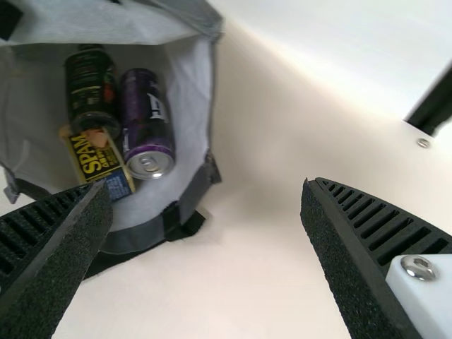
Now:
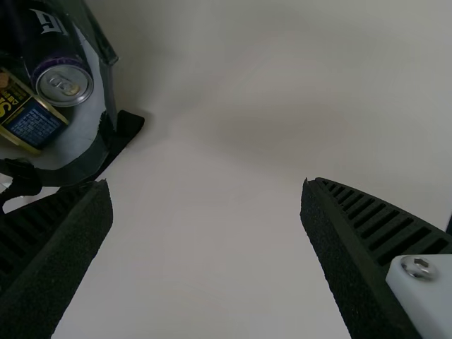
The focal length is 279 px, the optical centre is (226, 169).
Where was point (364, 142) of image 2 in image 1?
hidden
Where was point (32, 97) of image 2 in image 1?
[121, 166]
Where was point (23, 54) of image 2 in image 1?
[129, 128]
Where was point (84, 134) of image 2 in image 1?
[144, 208]
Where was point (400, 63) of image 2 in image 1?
hidden
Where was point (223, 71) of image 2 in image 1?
[284, 204]
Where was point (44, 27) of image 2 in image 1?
[154, 112]
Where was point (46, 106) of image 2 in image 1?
[127, 177]
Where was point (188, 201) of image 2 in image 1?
[220, 313]
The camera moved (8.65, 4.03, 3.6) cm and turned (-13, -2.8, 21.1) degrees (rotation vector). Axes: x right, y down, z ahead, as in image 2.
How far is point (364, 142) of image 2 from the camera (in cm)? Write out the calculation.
Match in image 1: hidden, so can't triangulate
Depth ≈ 24.7 cm
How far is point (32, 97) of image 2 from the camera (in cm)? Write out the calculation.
Match in image 1: (121, 166)
Lens distortion: small
With the camera's turn undone = (121, 166) rotated by (13, 2.8, -21.1) degrees = (129, 140)
Disparity in x = 129 − 32 = 97 px
Pixels from centre = 129 − 226 = -97 px
Depth = (focal length × move right − pixels from centre × move ahead) ÷ disparity = (279 × 8.65 − (-97) × 3.6) ÷ 97 = (2413.35 − (-349.2)) ÷ 97 = 2762.55 ÷ 97 = 28.5 cm
